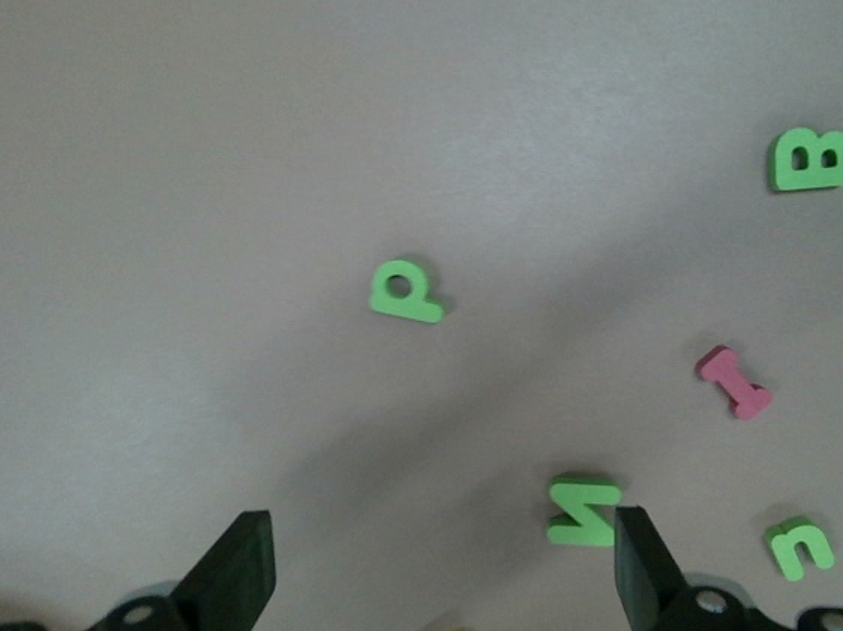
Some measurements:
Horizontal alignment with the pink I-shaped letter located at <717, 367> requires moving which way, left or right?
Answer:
Right, no doubt.
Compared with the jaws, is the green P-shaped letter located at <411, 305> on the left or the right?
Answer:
For the green P-shaped letter located at <411, 305>, it's left.
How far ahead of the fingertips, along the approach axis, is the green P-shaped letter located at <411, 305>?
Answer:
Approx. 3.8 inches.
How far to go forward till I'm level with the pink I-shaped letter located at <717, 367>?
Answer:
Approximately 3.5 inches.
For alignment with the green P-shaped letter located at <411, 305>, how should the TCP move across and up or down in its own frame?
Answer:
In the gripper's own frame, pointing the fingers straight at the green P-shaped letter located at <411, 305> calls for a shift of 0.8 inches to the left and 2.0 inches up.
